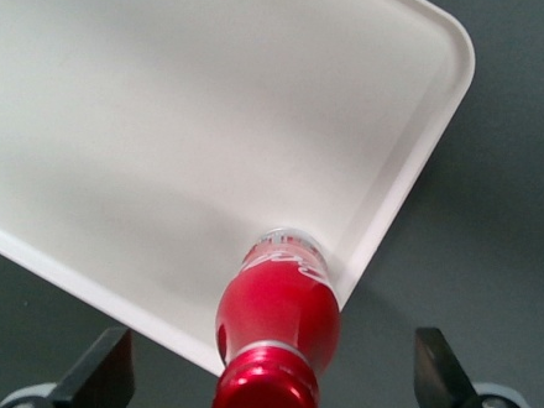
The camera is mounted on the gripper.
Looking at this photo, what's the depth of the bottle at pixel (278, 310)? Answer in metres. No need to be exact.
0.17 metres from the camera.
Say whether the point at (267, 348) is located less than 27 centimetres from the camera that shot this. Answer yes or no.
yes
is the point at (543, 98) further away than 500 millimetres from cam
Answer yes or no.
no
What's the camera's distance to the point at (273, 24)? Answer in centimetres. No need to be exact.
Around 30 centimetres.
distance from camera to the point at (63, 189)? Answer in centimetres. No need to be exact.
The camera is 31 centimetres from the point at (63, 189).
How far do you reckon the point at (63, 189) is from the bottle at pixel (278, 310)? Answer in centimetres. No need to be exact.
They're about 20 centimetres apart.
